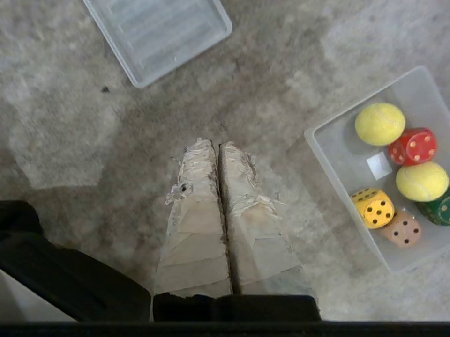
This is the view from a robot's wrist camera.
From the image, the width of the yellow die at 373,208 is estimated at 5.0 centimeters.
The true width of the peach die at 403,230 is 4.8 centimeters.
Seen from the camera, the red die at 413,146 lies at a depth of 43.5 centimeters.
The dark green die at 446,207 lies at roughly 44.4 centimeters from the camera.
